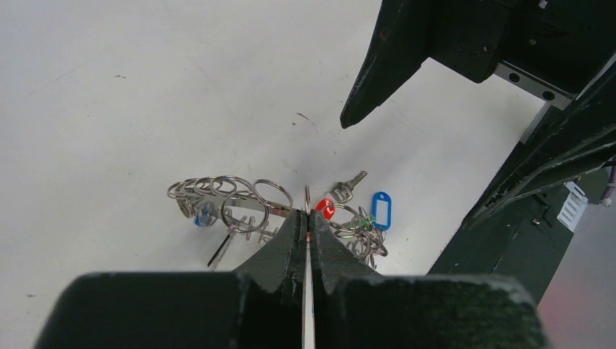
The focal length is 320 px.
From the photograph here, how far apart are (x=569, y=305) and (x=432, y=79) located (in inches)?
13.26

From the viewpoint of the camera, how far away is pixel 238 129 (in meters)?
0.372

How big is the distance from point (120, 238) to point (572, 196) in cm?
57.0

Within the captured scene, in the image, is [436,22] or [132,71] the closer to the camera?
[436,22]

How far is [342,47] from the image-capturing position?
43.7 cm

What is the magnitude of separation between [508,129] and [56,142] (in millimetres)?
563

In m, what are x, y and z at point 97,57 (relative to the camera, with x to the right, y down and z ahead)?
(-0.253, -0.142, 0.367)

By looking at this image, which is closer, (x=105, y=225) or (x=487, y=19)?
(x=487, y=19)

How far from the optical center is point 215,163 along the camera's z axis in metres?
0.353

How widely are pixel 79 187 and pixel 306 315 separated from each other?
1.051 ft

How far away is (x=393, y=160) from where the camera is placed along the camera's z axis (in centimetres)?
39.8

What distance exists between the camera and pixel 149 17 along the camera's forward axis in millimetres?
396

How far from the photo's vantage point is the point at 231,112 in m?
0.377

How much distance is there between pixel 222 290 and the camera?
33 mm

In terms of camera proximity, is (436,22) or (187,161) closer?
(436,22)

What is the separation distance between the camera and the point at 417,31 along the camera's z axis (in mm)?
183

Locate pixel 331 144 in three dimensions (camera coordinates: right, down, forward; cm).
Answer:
(2.3, -4.1, 38.8)

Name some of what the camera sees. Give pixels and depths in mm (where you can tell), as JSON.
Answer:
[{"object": "red-tagged key", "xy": [347, 187], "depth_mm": 371}, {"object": "keyring", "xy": [240, 203]}, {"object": "blue-tagged key", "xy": [381, 209], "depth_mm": 370}]
